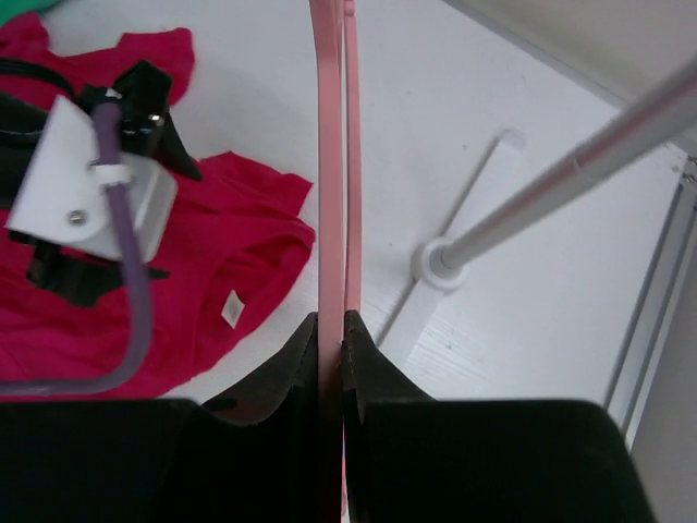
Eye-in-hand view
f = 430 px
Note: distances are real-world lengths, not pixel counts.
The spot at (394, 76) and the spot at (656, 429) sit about 50.5cm from each other.
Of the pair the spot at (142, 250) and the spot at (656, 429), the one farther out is the spot at (656, 429).
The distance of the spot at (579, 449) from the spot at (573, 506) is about 0.4cm.
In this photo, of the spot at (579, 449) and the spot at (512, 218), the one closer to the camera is the spot at (579, 449).
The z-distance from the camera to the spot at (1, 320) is 37.3cm.
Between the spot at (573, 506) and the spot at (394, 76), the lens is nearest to the spot at (573, 506).
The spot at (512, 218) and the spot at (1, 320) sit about 43.2cm from each other.
